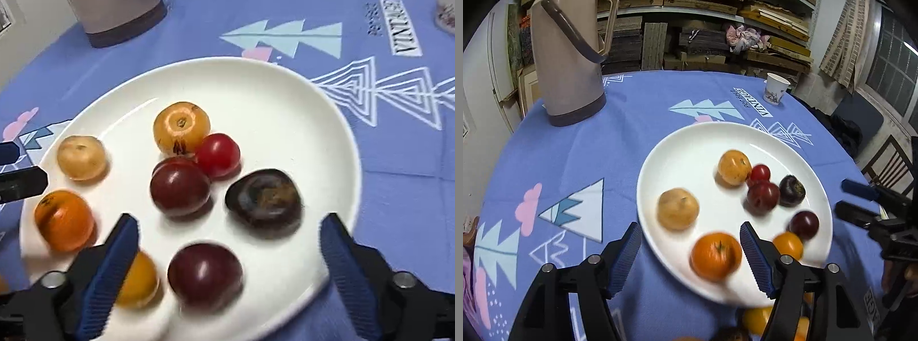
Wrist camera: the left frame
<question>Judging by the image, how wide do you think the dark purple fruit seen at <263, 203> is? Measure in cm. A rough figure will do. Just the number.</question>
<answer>4</answer>
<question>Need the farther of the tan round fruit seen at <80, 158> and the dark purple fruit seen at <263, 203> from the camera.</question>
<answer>tan round fruit</answer>
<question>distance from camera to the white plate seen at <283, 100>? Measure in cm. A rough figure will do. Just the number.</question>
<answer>25</answer>
